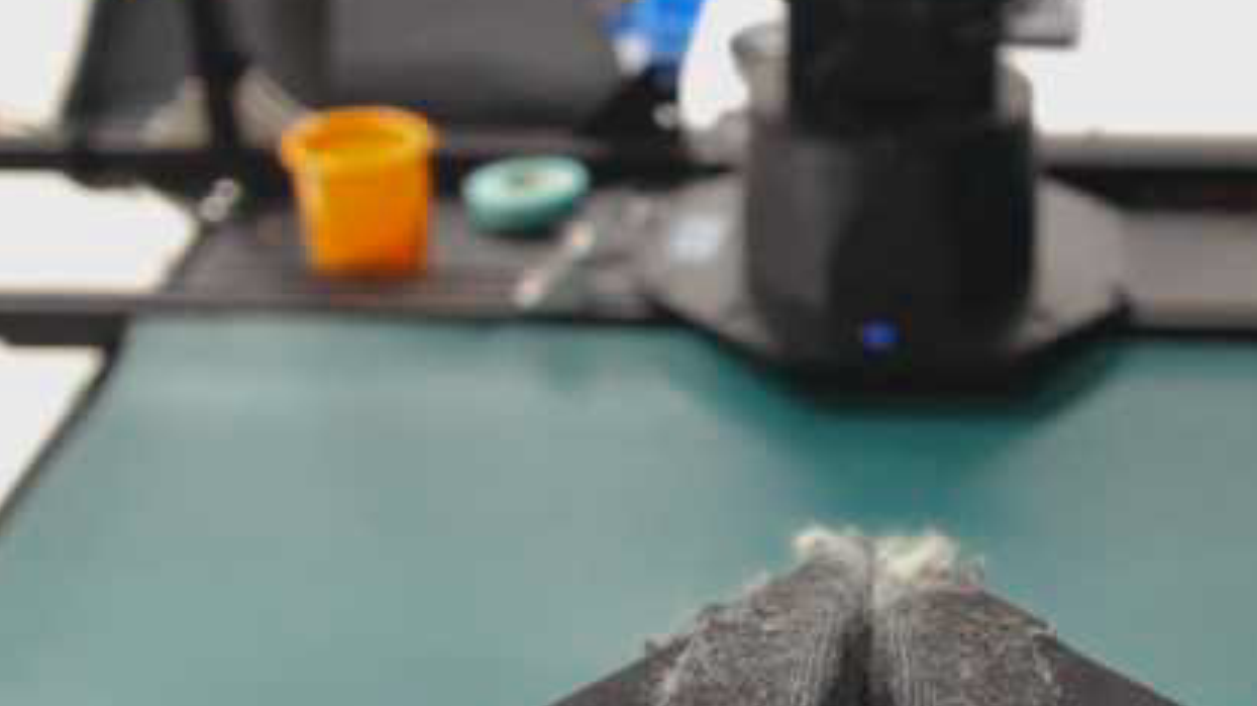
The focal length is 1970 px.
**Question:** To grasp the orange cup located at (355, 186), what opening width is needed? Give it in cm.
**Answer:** 6.1 cm, roughly.

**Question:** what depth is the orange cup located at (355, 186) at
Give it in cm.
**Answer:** 85.3 cm.

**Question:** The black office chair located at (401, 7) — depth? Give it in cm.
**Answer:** 193.2 cm, roughly.

